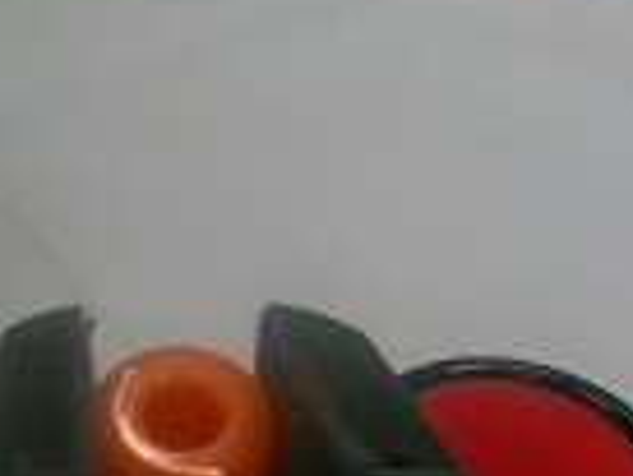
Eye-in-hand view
The distance between the lens and pixel <71, 16> is 43.6 centimeters.
Weighing pixel <529, 48> against pixel <136, 330> for camera distance, the nearer is pixel <136, 330>.
From the look of it, pixel <626, 265> is 30.2 centimeters from the camera.
The estimated depth of pixel <626, 205> from the camera is 32.7 centimeters.
Relative to the camera, pixel <533, 284> sits at a depth of 29.2 centimeters.
In camera coordinates, pixel <538, 279> has a depth of 29.5 centimeters.
